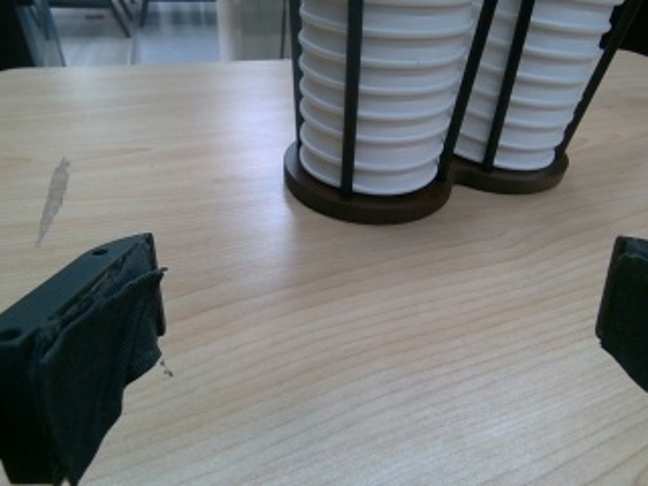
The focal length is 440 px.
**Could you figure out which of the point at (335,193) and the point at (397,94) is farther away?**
It would be the point at (335,193).

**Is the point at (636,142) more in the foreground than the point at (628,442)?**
no

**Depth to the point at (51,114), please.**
Approximately 0.342 meters.

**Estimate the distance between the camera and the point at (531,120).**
Approximately 0.261 meters.

